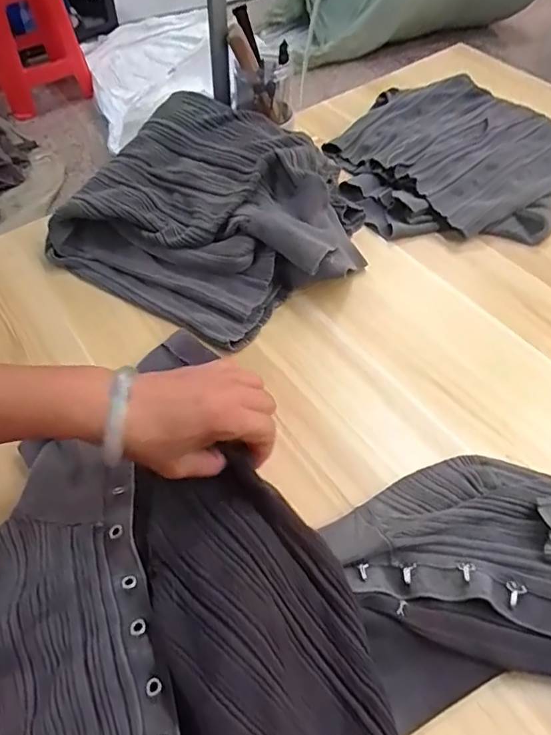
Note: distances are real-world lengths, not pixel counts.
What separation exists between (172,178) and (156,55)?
2.141 m

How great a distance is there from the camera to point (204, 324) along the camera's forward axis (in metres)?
0.507

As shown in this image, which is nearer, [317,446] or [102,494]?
[102,494]

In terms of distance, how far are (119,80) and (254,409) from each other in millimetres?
2119

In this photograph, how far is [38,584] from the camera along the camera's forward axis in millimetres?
354

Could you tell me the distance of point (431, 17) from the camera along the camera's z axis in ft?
7.375

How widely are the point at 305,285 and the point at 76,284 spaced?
248 millimetres

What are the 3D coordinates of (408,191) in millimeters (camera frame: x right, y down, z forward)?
(157, -209, 613)

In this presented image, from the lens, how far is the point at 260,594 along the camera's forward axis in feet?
1.133

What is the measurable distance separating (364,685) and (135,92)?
7.276 feet

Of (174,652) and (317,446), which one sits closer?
(174,652)

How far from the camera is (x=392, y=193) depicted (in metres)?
0.622

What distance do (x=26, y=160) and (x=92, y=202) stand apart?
4.845 ft

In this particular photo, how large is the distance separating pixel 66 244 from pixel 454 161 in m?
0.463

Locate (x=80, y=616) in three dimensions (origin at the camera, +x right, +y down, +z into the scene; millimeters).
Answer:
(-133, 168, 353)

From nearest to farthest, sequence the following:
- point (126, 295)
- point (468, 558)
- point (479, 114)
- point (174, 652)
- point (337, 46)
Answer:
point (174, 652) → point (468, 558) → point (126, 295) → point (479, 114) → point (337, 46)

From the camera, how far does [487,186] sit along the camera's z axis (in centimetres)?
60.8

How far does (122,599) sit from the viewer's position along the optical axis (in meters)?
0.369

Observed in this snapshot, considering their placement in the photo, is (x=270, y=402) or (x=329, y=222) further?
(x=329, y=222)

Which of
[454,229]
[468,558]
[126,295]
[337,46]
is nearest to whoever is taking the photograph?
[468,558]

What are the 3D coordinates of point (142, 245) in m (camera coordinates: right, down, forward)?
(-0.142, -0.131, 0.541)

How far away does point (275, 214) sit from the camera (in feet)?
1.668

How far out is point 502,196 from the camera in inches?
23.51
